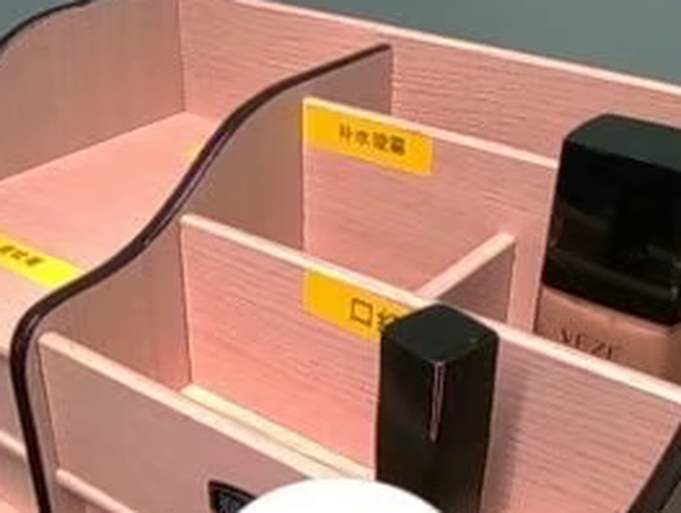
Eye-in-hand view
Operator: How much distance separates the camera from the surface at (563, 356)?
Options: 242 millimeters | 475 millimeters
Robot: 242 millimeters
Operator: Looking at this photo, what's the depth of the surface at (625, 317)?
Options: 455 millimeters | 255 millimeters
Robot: 255 millimeters
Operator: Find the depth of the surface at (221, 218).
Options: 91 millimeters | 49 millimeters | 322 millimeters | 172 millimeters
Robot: 322 millimeters
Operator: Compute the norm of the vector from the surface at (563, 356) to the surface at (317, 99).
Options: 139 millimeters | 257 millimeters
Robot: 139 millimeters
